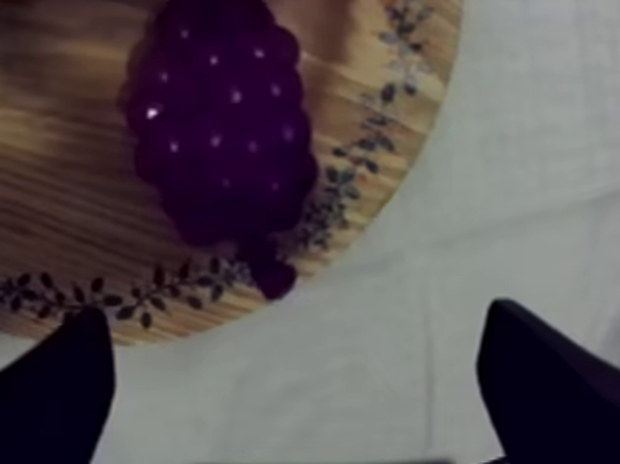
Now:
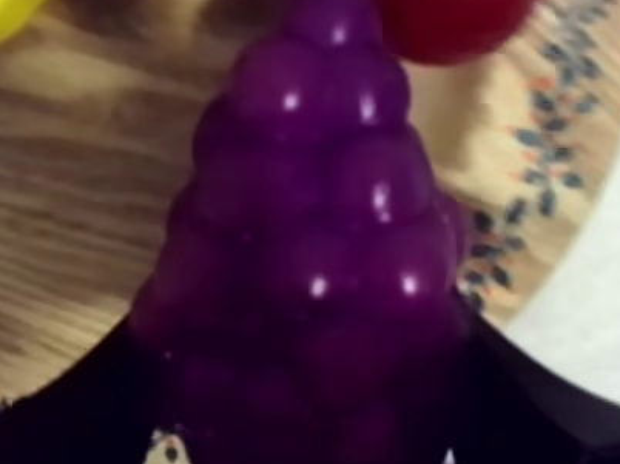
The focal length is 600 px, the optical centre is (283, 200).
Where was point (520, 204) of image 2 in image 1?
[391, 86]
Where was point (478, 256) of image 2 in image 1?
[366, 128]
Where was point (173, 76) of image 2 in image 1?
[147, 8]
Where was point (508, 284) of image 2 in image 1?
[392, 148]
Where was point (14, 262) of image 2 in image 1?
[27, 154]
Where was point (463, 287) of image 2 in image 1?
[357, 153]
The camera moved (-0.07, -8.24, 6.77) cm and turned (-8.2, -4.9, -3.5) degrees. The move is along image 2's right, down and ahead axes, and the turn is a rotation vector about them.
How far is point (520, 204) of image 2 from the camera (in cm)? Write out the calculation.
Same point in image 1: (391, 86)
Lens distortion: too large to triangulate
Depth ≈ 17.2 cm
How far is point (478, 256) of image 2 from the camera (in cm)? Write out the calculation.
Same point in image 1: (366, 128)
Lens distortion: too large to triangulate
Depth ≈ 18.0 cm
